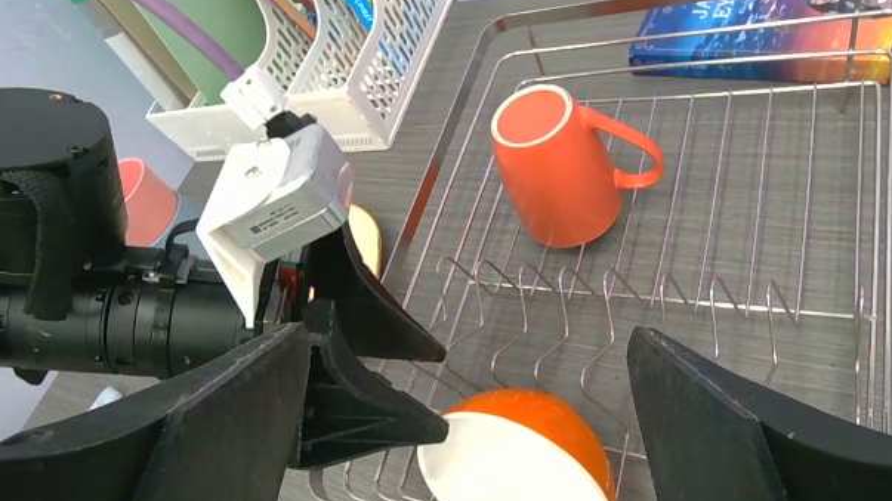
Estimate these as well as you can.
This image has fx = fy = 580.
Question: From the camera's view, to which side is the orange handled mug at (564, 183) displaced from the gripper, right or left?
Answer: right

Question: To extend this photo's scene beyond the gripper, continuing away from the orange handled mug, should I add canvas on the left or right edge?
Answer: left

